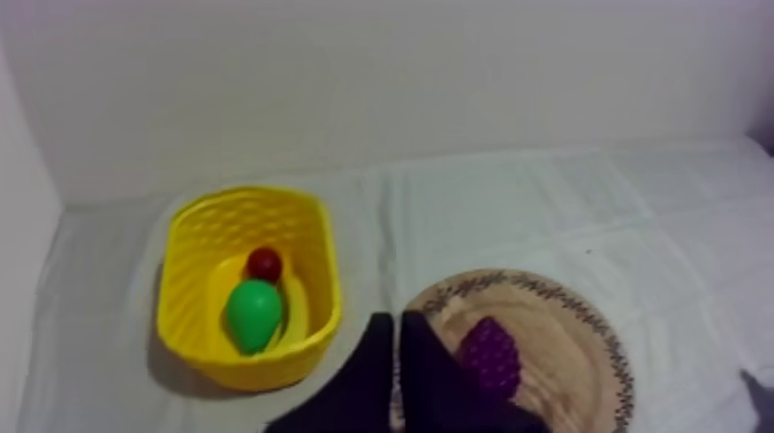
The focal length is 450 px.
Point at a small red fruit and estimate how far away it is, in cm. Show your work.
Position in the image: (264, 261)
Opposite edges: (248, 259), (282, 269)
Size in pixels = √((282 − 248)² + (269 − 259)²) = 35 px
Physical size ≈ 4.5 cm
Distance from the camera = focal length × physical size ÷ size in pixels = 450 × 4.5 ÷ 35 = 57.9 cm
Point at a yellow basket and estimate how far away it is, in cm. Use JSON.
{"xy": [237, 220], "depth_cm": 56.1}
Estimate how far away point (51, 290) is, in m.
0.550
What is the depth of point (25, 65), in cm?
47.9
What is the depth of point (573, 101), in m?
0.755
